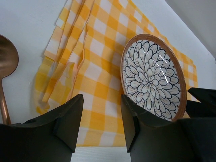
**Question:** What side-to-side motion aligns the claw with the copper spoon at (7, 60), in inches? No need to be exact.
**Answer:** Around 4 inches to the left.

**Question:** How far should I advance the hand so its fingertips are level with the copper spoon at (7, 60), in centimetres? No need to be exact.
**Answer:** About 3 centimetres, forward only.

